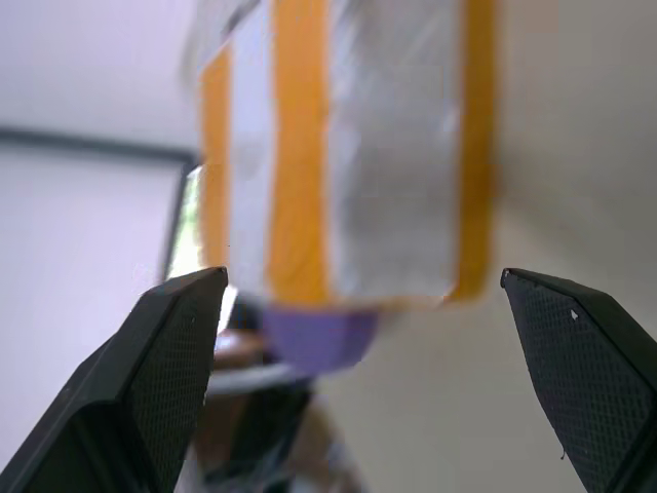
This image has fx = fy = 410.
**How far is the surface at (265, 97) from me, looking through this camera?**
0.186 m

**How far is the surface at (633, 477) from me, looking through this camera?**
0.063 m

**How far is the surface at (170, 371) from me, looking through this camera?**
0.069 m

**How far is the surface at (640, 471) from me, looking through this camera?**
0.062 m

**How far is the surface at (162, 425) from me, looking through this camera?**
0.066 m

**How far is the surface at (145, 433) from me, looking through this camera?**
0.061 m

